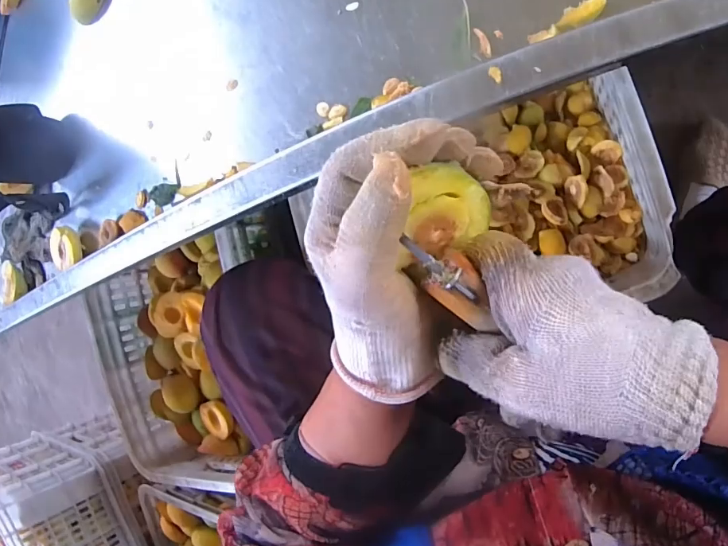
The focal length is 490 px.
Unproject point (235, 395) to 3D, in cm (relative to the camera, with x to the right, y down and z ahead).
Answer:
(-12.1, 11.4, 43.4)

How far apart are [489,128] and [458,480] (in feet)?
1.228

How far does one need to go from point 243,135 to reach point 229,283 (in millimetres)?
136

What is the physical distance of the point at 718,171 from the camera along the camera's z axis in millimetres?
504

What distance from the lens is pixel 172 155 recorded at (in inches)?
16.82

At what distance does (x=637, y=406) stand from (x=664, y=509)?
10.7 centimetres

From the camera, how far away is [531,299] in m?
0.184

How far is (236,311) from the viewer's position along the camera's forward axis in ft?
1.415

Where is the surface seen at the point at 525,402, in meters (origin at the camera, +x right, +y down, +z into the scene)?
(0.064, 0.054, 0.186)

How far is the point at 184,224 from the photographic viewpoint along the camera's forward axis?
357mm

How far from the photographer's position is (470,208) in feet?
0.717

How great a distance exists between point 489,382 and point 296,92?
26.7 cm

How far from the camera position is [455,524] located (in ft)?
0.784

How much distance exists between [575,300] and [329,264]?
10.3 cm

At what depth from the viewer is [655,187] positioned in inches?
14.15

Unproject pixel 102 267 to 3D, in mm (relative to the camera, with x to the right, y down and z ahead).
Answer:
(-246, 3, 409)

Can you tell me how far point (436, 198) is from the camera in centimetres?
20.9

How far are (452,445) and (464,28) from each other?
0.913ft
